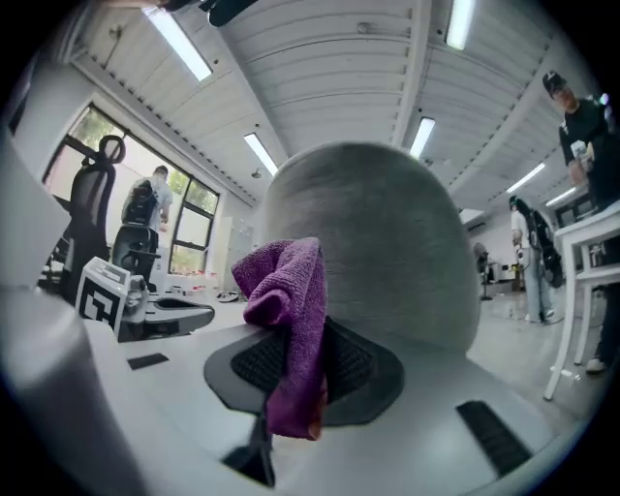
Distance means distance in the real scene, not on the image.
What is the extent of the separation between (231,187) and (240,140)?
1.58m

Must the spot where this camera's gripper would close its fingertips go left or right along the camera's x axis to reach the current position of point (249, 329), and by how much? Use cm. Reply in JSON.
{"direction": "left", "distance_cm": 3.3}

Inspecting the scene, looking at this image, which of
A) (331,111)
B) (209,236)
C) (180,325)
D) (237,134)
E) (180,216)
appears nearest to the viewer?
(180,325)

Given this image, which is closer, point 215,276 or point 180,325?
point 180,325

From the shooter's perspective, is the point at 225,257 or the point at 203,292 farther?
the point at 225,257

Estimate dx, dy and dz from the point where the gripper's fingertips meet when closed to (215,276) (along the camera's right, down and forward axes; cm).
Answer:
(-196.6, 62.8, 266.7)

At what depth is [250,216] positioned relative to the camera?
15.025 feet

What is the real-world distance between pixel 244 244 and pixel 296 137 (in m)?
2.82

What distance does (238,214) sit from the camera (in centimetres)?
406.5

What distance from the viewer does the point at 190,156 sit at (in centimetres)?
224.6

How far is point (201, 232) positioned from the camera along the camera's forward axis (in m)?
3.12

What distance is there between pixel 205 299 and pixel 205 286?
356 mm

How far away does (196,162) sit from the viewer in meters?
2.43

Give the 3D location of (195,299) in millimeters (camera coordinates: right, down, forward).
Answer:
(-2070, 1012, 2194)

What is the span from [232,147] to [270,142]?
0.81 metres

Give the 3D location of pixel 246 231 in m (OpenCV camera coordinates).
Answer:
(-1.675, -0.366, 3.779)

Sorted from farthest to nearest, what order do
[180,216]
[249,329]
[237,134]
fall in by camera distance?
[180,216]
[237,134]
[249,329]

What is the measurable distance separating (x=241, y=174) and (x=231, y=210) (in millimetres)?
1046

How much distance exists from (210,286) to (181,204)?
187.8cm

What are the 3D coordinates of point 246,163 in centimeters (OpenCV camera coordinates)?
(-139.1, -182.8, 290.5)

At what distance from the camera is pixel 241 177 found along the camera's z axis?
3.42 m

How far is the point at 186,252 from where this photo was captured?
2.74 m

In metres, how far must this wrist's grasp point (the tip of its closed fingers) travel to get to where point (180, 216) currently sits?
3.73

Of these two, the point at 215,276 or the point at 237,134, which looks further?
the point at 215,276

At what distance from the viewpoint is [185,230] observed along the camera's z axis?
8.833 ft

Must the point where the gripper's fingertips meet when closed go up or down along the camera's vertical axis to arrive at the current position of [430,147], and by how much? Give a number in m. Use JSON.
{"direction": "up", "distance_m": 1.858}

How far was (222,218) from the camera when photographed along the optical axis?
11.021 feet
